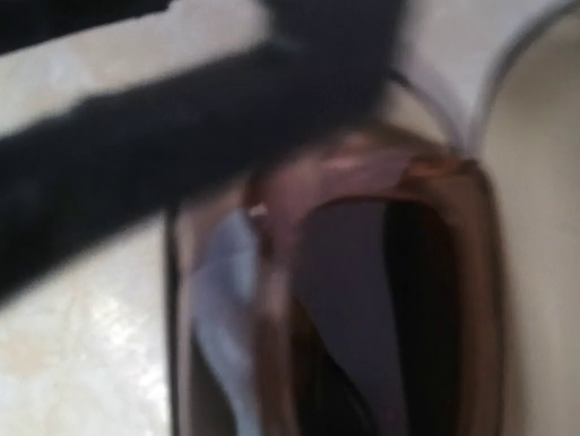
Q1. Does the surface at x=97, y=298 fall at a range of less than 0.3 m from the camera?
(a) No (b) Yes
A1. b

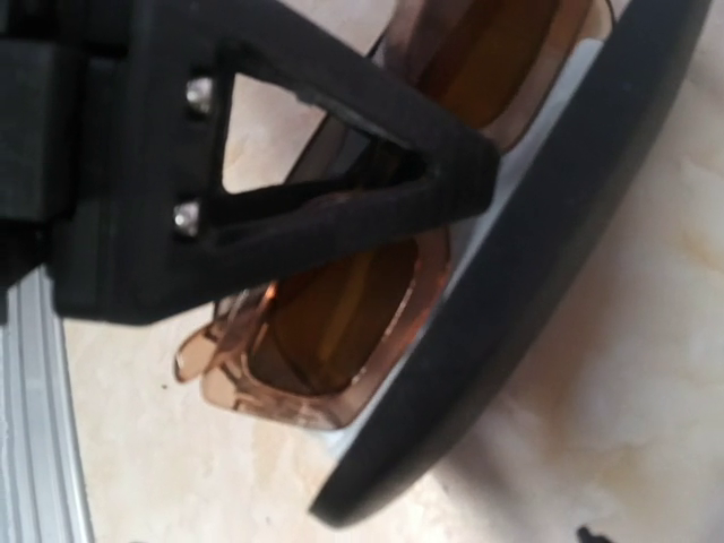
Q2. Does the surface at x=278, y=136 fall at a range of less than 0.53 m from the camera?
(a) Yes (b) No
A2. a

